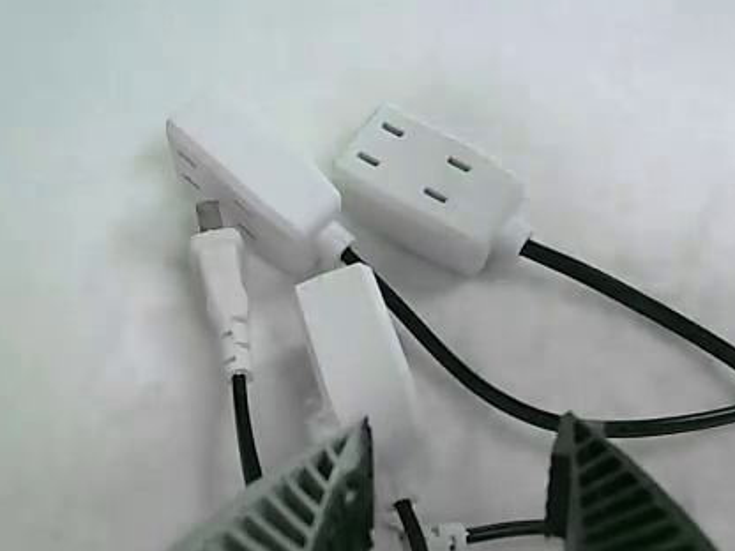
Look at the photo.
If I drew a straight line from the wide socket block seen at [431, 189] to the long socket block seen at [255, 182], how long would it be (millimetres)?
42 millimetres
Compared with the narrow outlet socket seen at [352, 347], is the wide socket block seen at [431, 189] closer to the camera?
No
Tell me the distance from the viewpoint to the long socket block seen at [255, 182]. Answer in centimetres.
19 centimetres
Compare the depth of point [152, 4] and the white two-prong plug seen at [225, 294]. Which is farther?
Point [152, 4]
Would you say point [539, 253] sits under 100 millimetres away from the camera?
No
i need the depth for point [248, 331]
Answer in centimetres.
18 centimetres
